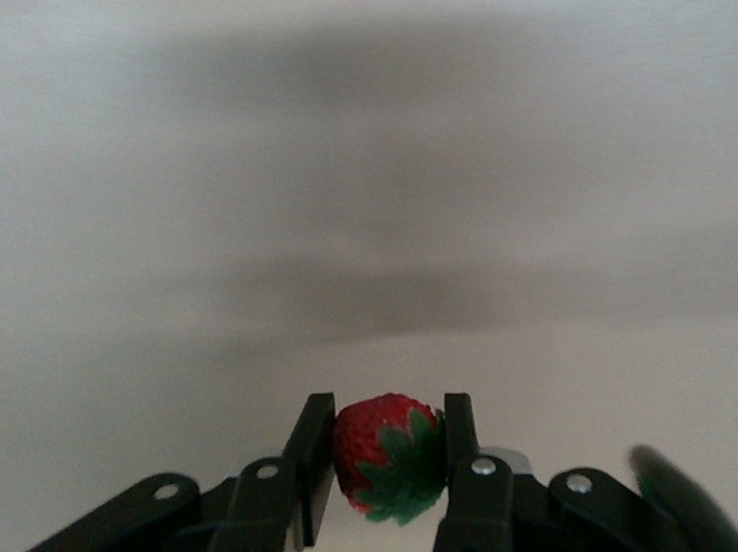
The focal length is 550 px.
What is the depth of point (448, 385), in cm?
25.4
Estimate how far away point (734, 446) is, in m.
0.25
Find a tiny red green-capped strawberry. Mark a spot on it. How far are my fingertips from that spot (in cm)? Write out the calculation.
Where the fingertips would meet: at (388, 419), depth ≈ 16.4 cm
Tiny red green-capped strawberry: at (387, 456), depth ≈ 13.6 cm
Ahead = object depth - fingertip depth = 13.6 - 16.4 = -2.8 cm
Right of the fingertips ≈ 0.2 cm
Down from the fingertips ≈ -0.1 cm
Straight-line distance = sqrt(ahead^2 + right^2 + down^2) = sqrt((-2.8)^2 + 0.2^2 + (-0.1)^2) = 2.8 cm
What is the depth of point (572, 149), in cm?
20.9
